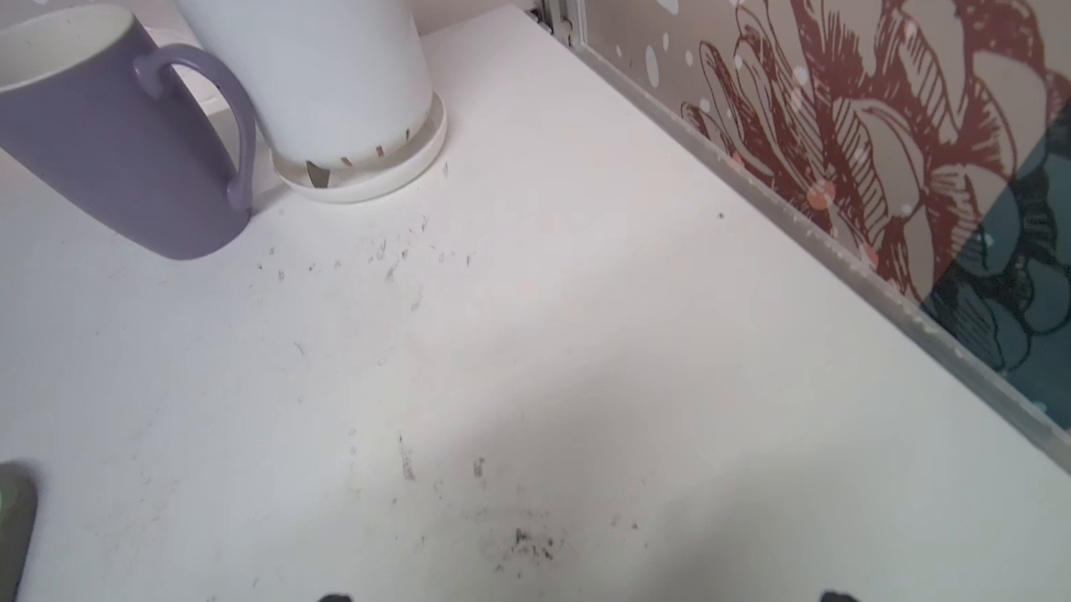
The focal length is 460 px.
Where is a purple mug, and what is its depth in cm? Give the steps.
Pixel: (69, 89)
Endpoints: (60, 193), (169, 45)
Size in pixels = sqrt((169 - 60)**2 + (193 - 45)**2) = 184 px
True size ~ 8.6 cm
Distance = focal length * true size / size in pixels = 460 * 8.6 / 184 = 21.5 cm
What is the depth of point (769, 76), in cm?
30.2
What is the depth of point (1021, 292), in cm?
22.4
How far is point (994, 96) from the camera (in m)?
0.201
